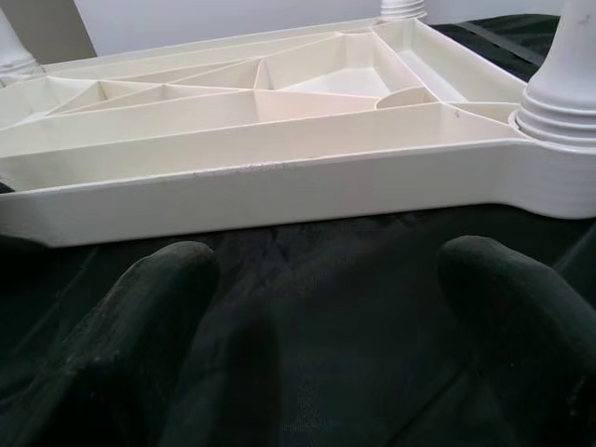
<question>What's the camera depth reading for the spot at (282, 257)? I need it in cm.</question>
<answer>approx. 16 centimeters</answer>
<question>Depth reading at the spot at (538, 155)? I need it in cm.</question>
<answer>approx. 14 centimeters</answer>
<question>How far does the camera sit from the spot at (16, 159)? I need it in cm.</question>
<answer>approx. 19 centimeters</answer>
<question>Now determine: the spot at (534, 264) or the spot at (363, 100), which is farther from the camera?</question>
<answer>the spot at (363, 100)</answer>
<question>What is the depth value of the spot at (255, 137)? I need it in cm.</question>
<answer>approx. 18 centimeters</answer>
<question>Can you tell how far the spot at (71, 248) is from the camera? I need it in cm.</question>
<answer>approx. 18 centimeters</answer>
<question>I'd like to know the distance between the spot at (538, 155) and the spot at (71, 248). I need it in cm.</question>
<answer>approx. 21 centimeters</answer>
